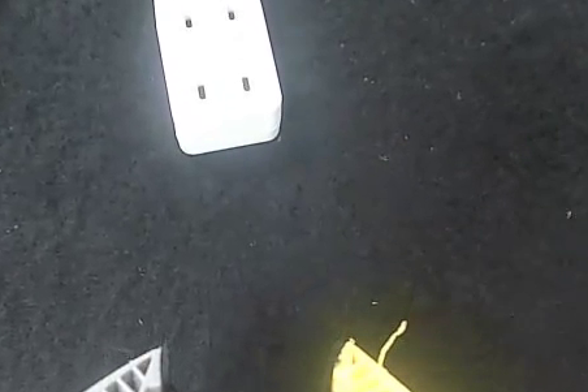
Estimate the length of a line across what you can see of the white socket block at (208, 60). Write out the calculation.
True size: about 2.9 cm
Edges: (164, 69), (271, 49)
Size in pixels = sqrt((271 - 164)^2 + (69 - 49)^2) = 109 px
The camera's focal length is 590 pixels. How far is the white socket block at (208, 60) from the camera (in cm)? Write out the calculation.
Depth = focal length * true size / size in pixels = 590 * 2.9 / 109 = 15.7 cm
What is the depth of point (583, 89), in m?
0.182
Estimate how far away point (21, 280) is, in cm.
16.7
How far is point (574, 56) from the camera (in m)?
0.184
